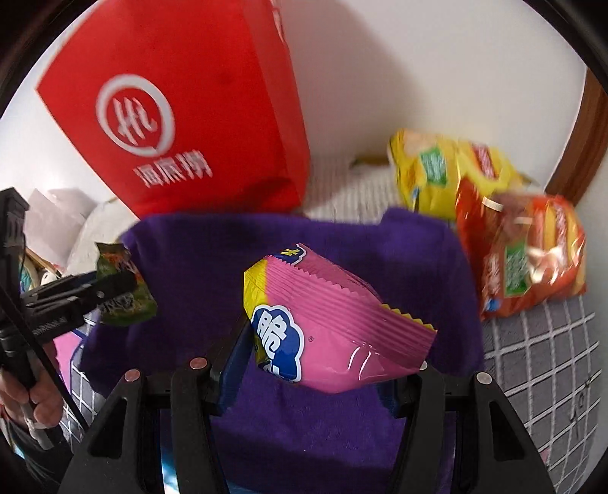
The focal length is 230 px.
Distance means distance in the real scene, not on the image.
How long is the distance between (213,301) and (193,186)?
11.0 cm

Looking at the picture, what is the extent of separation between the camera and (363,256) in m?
0.181

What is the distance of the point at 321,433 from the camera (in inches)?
5.18

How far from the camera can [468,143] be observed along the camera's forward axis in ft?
0.632

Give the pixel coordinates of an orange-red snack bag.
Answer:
(524, 251)

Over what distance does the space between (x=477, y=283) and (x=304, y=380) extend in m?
0.146

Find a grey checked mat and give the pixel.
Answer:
(540, 361)

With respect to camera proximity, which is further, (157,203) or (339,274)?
(157,203)

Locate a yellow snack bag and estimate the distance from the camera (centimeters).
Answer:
[437, 171], 18.1 centimeters

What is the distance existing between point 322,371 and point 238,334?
0.131 ft

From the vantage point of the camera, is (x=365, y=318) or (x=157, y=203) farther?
(x=157, y=203)

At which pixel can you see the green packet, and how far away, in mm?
(125, 300), 154 mm

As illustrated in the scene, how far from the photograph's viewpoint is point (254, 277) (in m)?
0.105

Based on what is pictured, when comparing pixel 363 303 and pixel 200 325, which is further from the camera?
pixel 200 325

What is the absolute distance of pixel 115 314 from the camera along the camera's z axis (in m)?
0.148

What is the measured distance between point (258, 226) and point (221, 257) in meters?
0.051

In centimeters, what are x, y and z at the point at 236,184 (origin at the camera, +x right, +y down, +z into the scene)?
(-6.4, -6.5, 19.3)

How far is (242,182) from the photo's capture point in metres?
0.191

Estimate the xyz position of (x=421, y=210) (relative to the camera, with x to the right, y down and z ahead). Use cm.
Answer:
(10.1, -4.3, 18.9)

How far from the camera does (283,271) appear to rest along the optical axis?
3.67 inches

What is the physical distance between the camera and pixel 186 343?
0.595 ft
